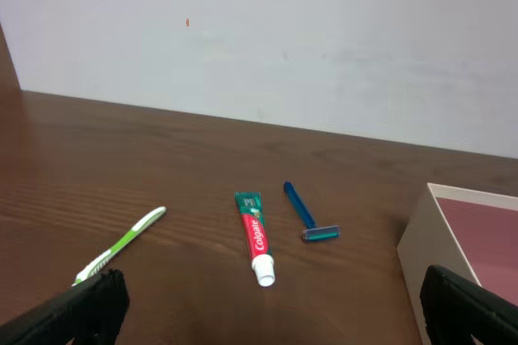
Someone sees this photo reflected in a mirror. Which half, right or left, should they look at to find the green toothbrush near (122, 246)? right
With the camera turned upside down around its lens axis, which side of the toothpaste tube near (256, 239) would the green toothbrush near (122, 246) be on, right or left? right
